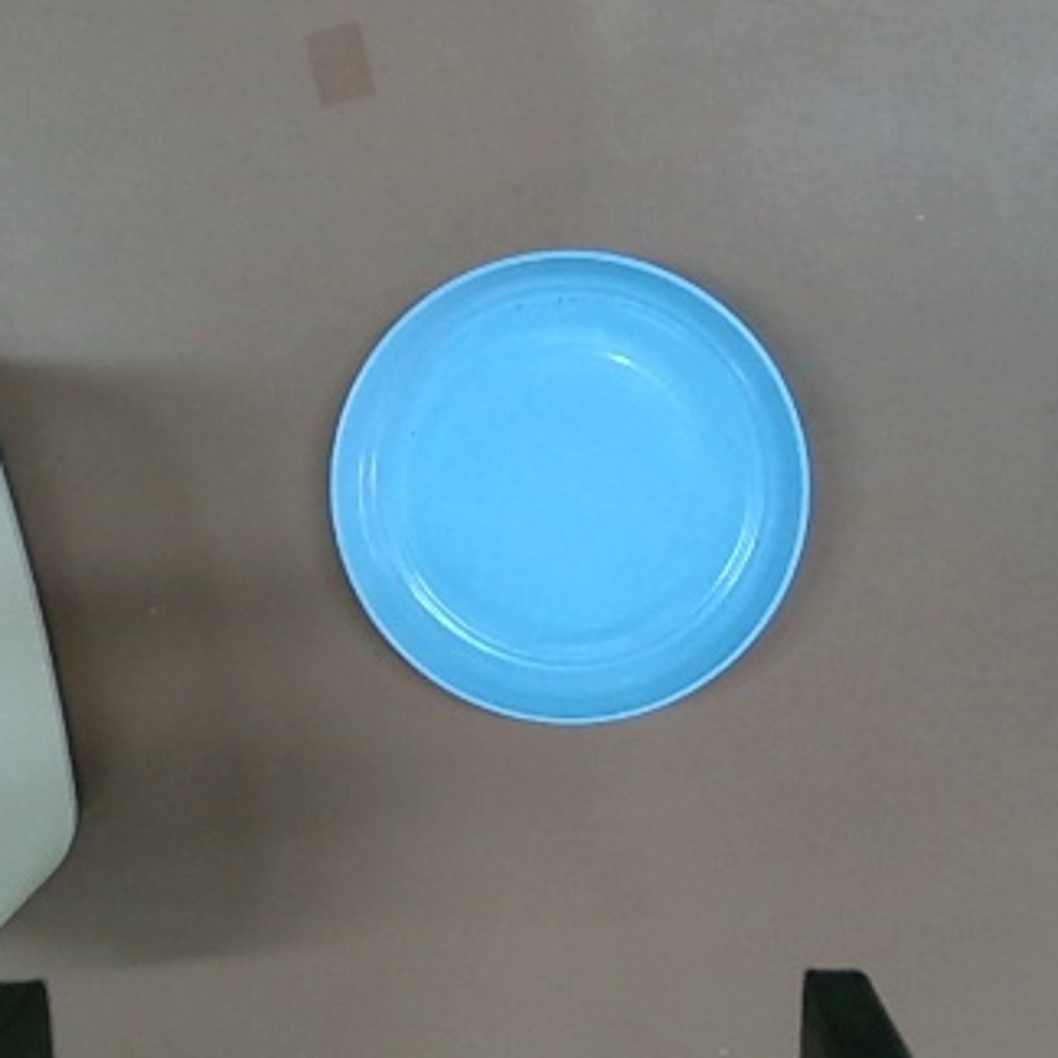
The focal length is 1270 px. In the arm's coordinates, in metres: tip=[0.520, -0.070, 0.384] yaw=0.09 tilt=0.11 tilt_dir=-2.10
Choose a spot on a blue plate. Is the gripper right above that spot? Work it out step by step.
Blue plate: pixel (566, 452)
Going straight down, the gripper lands at: (551, 505)
Offset right in the picture ≈ 0.007 m
Offset up in the picture ≈ 0.023 m
Picture right, in the arm's axes = (cos(yaw), sin(yaw)) = (cos(0.09), sin(0.09)) = (0.996, 0.090)
Picture up, in the arm's axes = (-sin(yaw), cos(yaw)) = (-0.090, 0.996)
Move = offset right × picture right + offset up × picture up = 0.007 × (0.996, 0.090) + 0.023 × (-0.090, 0.996) = (0.005, 0.024) m
Target = tip + move = (0.520, -0.070) + (0.005, 0.024) = (0.525, -0.046) m
Length of the move = √(0.005² + 0.024²) = 0.025 m
Lined up (within 0.02 m)? 0.025 ≥ 0.02, so no
